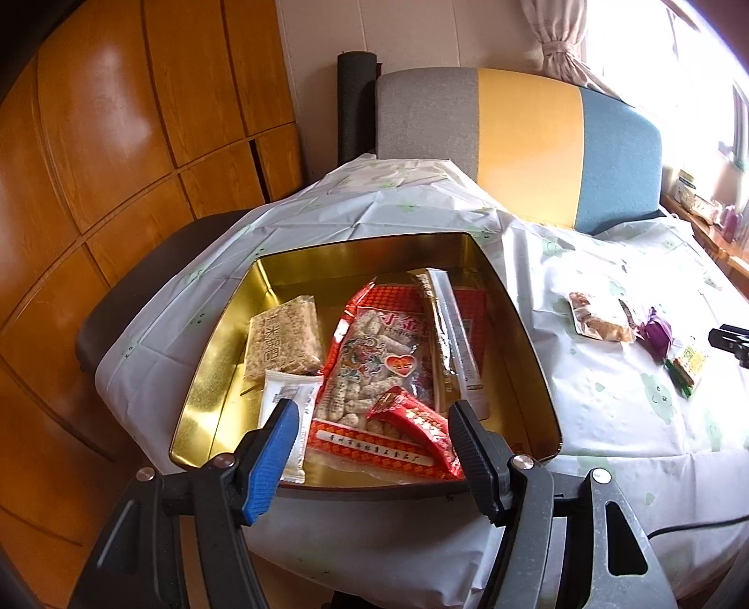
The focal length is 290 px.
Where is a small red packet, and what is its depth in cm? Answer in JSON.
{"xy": [417, 424], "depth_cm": 18.7}
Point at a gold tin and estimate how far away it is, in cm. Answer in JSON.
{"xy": [220, 375], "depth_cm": 25.4}
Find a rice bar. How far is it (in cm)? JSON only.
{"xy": [283, 340], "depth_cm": 26.4}
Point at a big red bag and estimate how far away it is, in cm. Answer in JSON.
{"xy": [375, 356], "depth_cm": 24.7}
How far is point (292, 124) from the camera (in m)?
1.114
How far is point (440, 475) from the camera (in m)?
0.177
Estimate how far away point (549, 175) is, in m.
0.738
